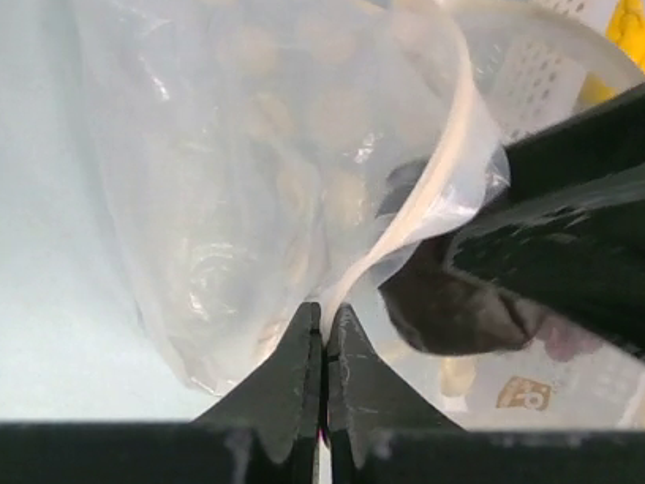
The camera is separated from the spot at pixel 353,34 by 32.8 centimeters.
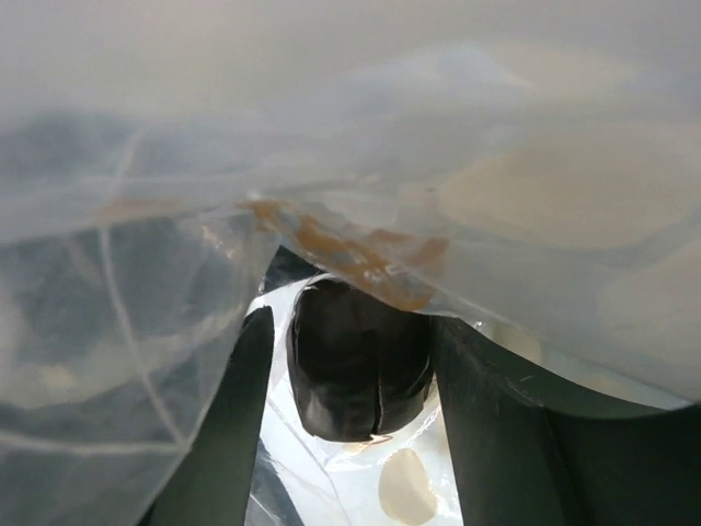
The camera is separated from the spot at pixel 196,490 by 7.7 centimeters.
